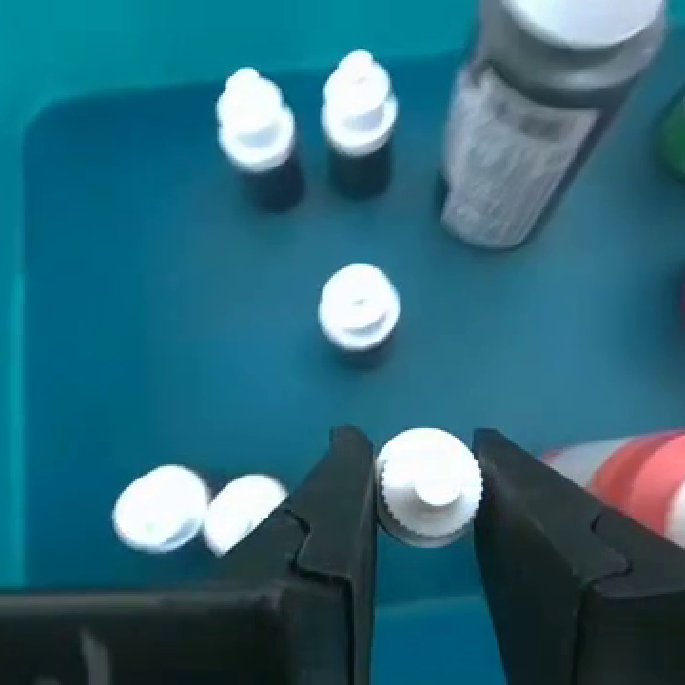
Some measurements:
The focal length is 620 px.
To turn away from the small white cap near (x=162, y=501), should the wrist camera pan left or right? right
If the small white cap near (x=162, y=501) were knocked straight sideways toward the closer of the photo's left and right edges, which edge would it head for, left or right? left
